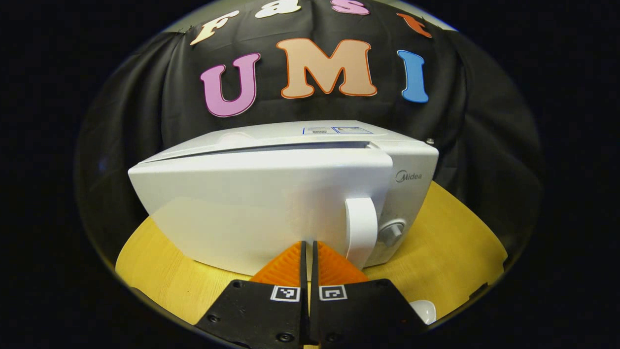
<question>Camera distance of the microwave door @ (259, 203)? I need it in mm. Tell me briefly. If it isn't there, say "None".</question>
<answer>115 millimetres or so.</answer>
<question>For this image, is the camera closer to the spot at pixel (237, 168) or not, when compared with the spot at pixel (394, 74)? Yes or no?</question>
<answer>Yes</answer>
